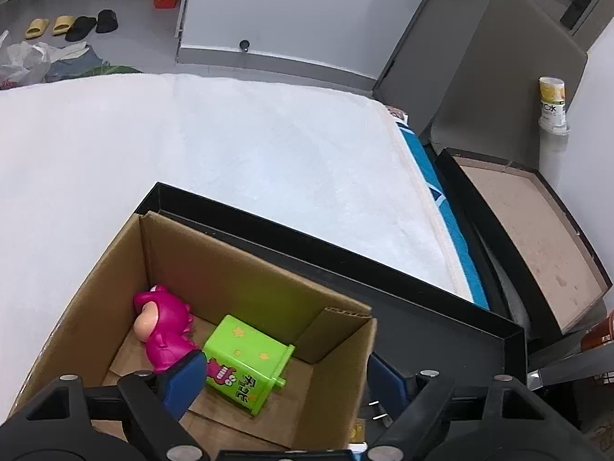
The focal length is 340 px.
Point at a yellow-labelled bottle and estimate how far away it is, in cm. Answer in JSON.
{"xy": [551, 104], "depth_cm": 51.3}
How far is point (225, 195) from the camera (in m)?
0.343
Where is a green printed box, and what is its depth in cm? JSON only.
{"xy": [249, 361], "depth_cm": 20.7}
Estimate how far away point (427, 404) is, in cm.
7.5
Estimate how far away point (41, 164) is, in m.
0.296
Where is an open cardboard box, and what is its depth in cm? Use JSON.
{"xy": [231, 274], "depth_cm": 20.4}
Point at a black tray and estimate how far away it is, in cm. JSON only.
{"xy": [437, 329], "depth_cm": 32.6}
